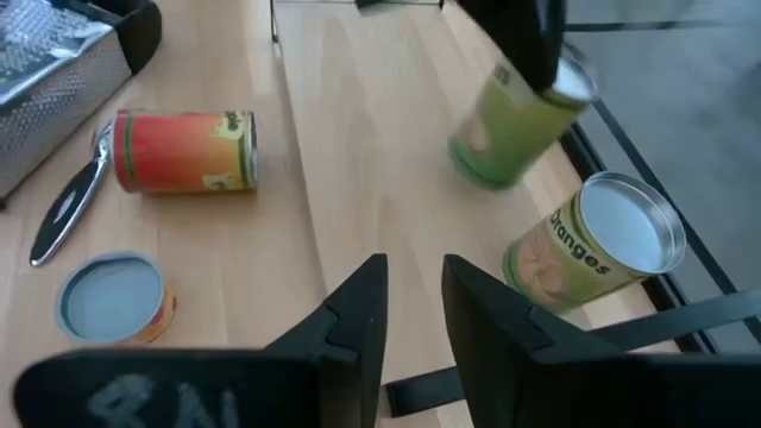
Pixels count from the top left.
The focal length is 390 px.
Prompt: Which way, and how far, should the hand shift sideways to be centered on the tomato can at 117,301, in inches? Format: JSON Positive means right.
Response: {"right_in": -7.5}

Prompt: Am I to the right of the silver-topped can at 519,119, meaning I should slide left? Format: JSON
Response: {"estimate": false}

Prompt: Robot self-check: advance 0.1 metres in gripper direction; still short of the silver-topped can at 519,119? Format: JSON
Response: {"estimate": true}

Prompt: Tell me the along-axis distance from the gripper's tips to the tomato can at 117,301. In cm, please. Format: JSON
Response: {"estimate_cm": 13.0}

